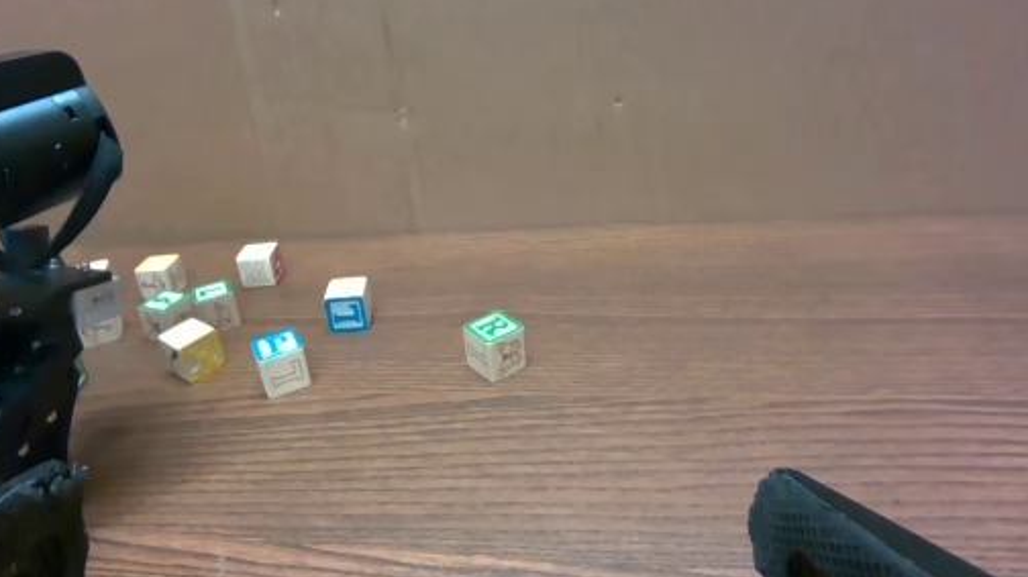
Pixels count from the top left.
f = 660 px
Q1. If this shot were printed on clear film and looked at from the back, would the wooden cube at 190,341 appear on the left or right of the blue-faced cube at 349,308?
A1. right

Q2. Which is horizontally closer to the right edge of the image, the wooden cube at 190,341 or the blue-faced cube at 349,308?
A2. the blue-faced cube

